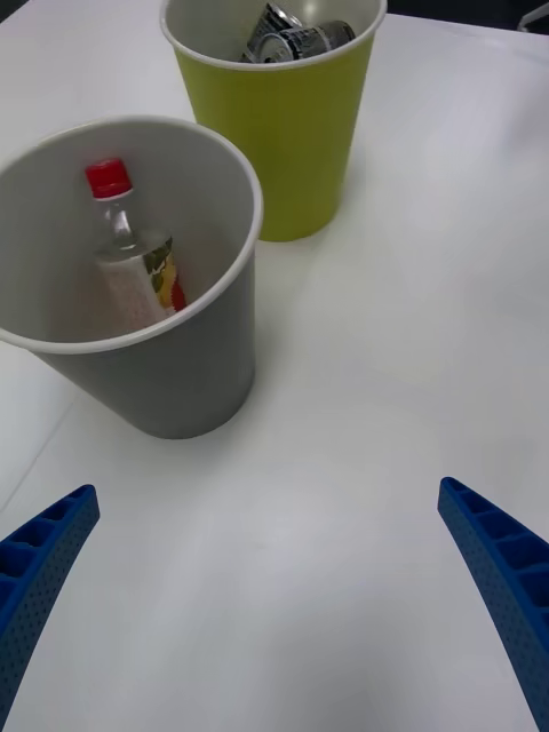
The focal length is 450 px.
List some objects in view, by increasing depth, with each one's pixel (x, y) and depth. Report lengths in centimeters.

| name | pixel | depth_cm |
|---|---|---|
| gray bin | [185, 375] | 32.4 |
| plastic bottle | [137, 264] | 37.0 |
| yellow-green bin | [294, 121] | 41.1 |
| black can | [288, 45] | 41.3 |
| black can | [273, 18] | 46.3 |

